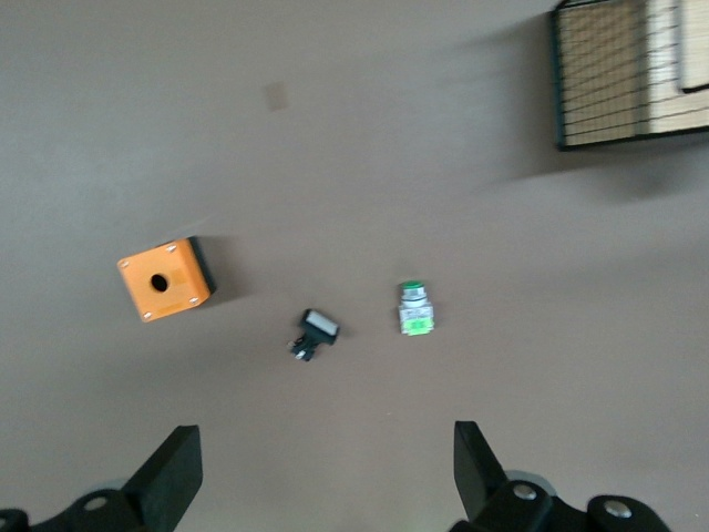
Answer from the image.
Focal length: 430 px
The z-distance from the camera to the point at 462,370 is 583 millimetres.
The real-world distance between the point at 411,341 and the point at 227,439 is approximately 294 millimetres.
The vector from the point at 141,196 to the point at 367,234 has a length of 283 millimetres.
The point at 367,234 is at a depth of 540 millimetres.
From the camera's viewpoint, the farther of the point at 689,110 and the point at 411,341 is the point at 411,341.
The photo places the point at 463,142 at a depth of 517 millimetres.
